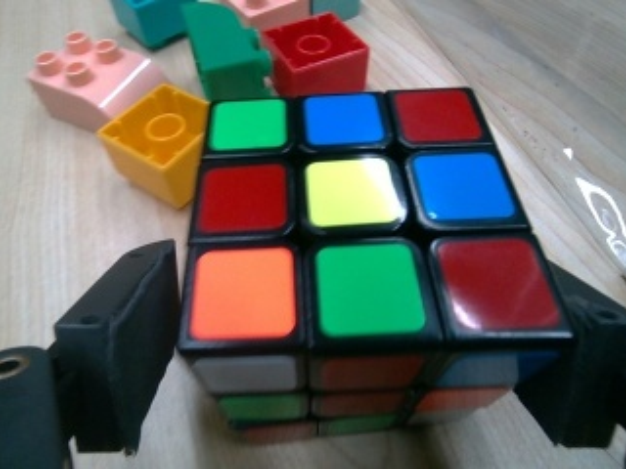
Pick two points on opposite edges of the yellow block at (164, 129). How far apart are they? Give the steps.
True size: about 3.6 cm
Edge pixels: (134, 183), (185, 93)
Size in the image = sqrt((185 - 134)^2 + (183 - 93)^2) = 103 px
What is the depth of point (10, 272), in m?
0.135
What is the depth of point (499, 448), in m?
0.099
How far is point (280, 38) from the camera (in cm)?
16.9
